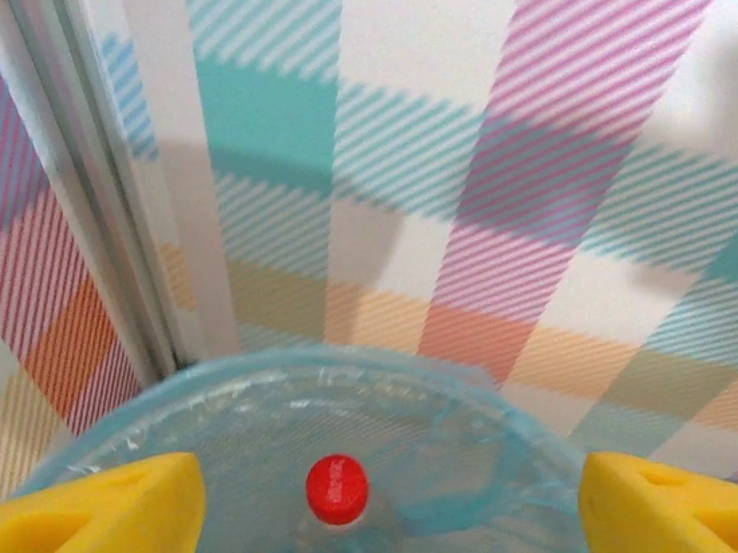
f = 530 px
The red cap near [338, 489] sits 16.6cm from the gripper's fingertips.
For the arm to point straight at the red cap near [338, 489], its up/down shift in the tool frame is 12.2cm down.
